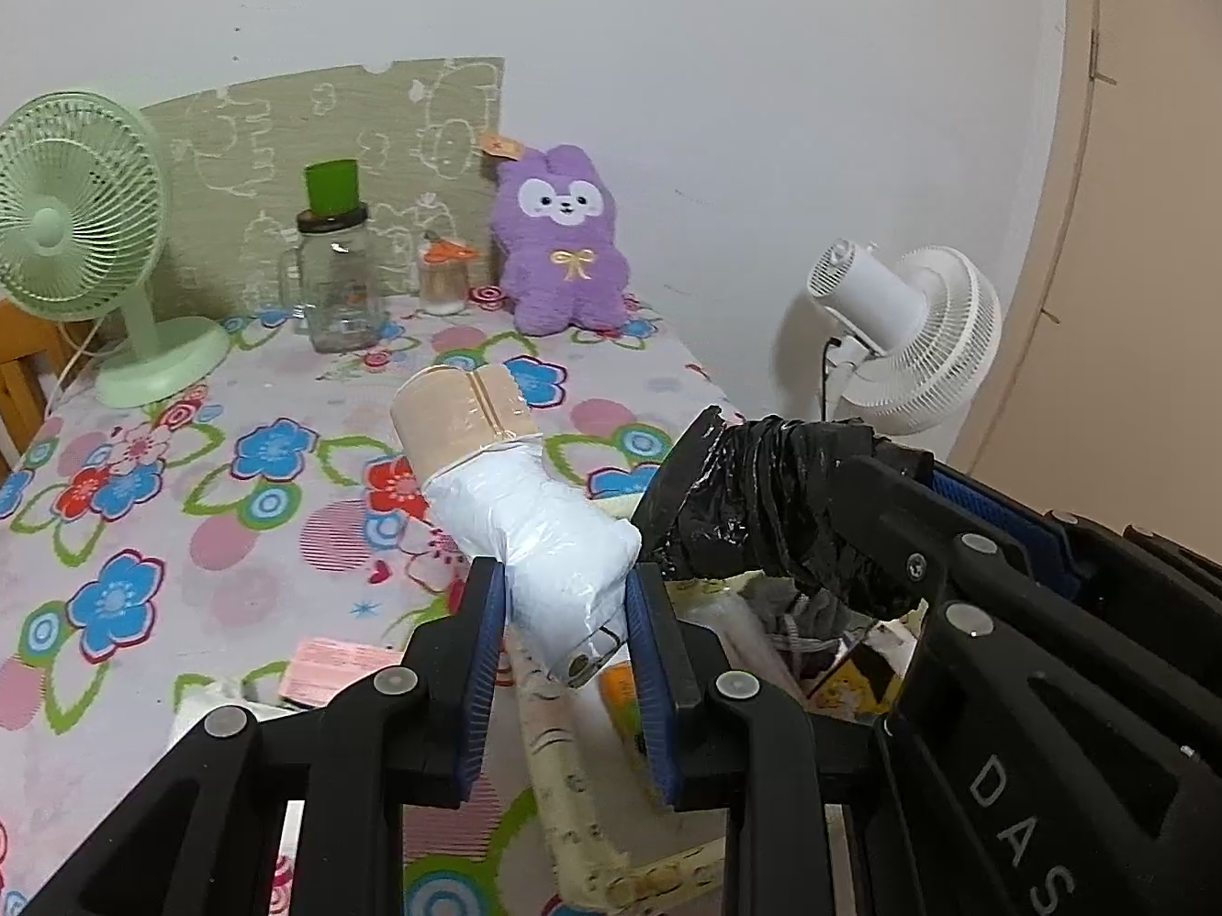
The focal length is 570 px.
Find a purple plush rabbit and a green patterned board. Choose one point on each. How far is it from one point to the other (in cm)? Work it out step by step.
Purple plush rabbit: pixel (564, 248), depth ≈ 55.2 cm
Green patterned board: pixel (371, 128), depth ≈ 54.3 cm
Offset across the image ≈ 26.4 cm
Depth offset = 55.2 - 54.3 = 0.9 cm
Distance = √(offset across the image² + depth offset²) = √(26.4² + 0.9²) = 26.4 cm
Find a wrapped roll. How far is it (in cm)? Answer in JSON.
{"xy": [527, 523], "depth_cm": 12.2}
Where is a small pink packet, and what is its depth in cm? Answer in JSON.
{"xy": [330, 670], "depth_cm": 25.7}
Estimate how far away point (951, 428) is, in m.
1.083
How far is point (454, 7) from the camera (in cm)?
48.1
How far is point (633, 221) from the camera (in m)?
0.687
